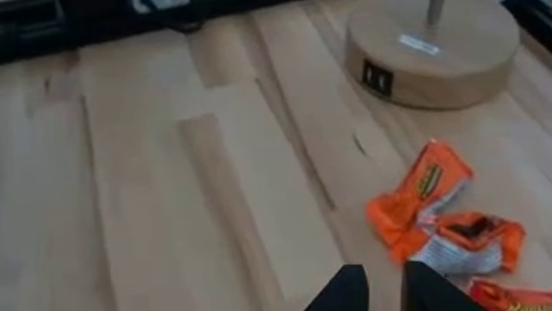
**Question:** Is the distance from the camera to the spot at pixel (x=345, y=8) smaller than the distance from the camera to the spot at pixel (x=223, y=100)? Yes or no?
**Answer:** No.

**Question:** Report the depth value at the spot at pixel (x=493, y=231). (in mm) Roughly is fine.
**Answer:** 290

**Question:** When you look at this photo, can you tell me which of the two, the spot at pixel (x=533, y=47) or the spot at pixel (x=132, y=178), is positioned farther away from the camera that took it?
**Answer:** spot at pixel (x=533, y=47)

